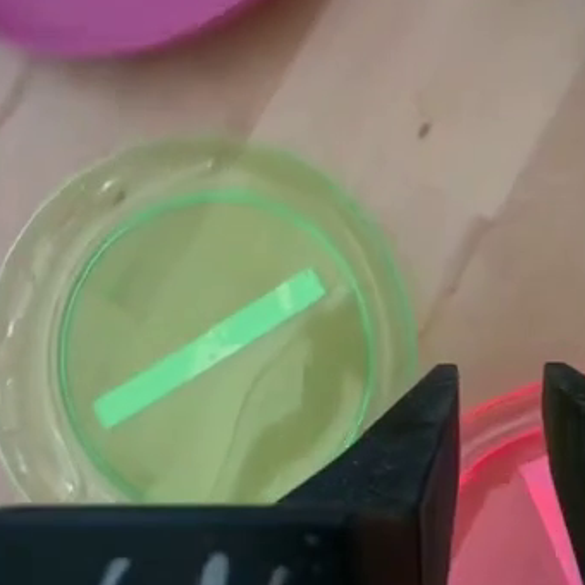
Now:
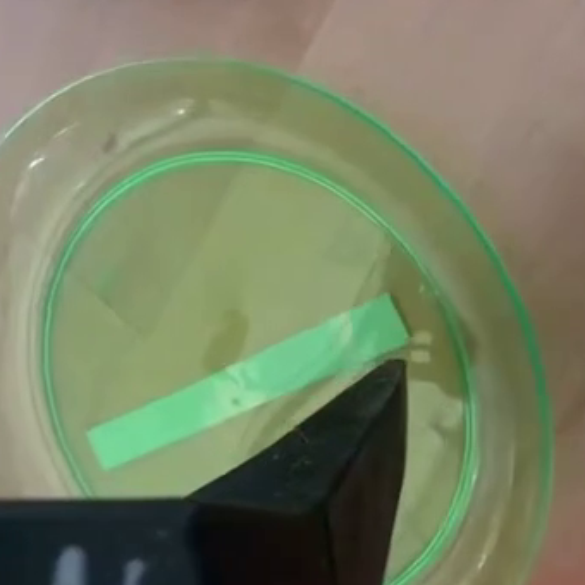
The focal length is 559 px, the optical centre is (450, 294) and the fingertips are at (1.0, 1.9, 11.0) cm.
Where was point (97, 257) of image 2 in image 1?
[107, 272]
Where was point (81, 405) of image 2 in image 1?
[89, 381]
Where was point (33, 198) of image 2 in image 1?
[64, 238]
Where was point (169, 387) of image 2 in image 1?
[160, 356]
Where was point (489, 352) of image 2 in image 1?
[374, 292]
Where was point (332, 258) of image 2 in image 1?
[275, 250]
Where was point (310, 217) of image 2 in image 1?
[260, 228]
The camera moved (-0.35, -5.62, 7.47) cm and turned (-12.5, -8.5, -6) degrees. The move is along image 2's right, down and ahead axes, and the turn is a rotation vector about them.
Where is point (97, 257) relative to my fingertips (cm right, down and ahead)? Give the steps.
Same point in image 1: (107, 272)
Lens distortion: small
Without the rotation = (107, 272) rotated by (12.5, 8.5, 6) degrees = (212, 122)
Parallax in y = 122 - 257 = -135 px
Pixels from centre = 122 - 294 = -172 px
Depth = (focal length * move down - pixels from centre * move ahead) / parallax = (559 * (-5.62) - (-172) * 7.47) / (-135) = (-3141.58 - (-1284.84)) / (-135) = -1856.74 / (-135) = 13.8 cm
Right of the camera = (x - centre x) * depth / focal length = (97 - 450) * 13.8 / 559 = -8.7 cm
Down from the camera = (y - centre y) * depth / focal length = (257 - 294) * 13.8 / 559 = -0.9 cm
Offset = (right, down, depth) - fingertips = (-8.7, -0.9, 13.8) - (1.0, 1.9, 11.0) = (-9.7, -2.8, 2.8) cm
Between the fingers? no
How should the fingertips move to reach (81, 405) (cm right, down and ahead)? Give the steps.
Same point in image 1: (89, 381)
Lens distortion: small
Without the rotation = (89, 381) rotated by (12.5, 8.5, 6) degrees = (198, 225)
Parallax in y = 225 - 405 = -180 px
Pixels from centre = 225 - 294 = -69 px
Depth = (focal length * move down - pixels from centre * move ahead) / parallax = (559 * (-5.62) - (-69) * 7.47) / (-180) = (-3141.58 - (-515.43)) / (-180) = -2626.15 / (-180) = 14.6 cm
Right of the camera = (x - centre x) * depth / focal length = (81 - 450) * 14.6 / 559 = -9.6 cm
Down from the camera = (y - centre y) * depth / focal length = (405 - 294) * 14.6 / 559 = 2.9 cm
Offset = (right, down, depth) - fingertips = (-9.6, 2.9, 14.6) - (1.0, 1.9, 11.0) = (-10.6, 1.0, 3.6) cm
Between the fingers? no
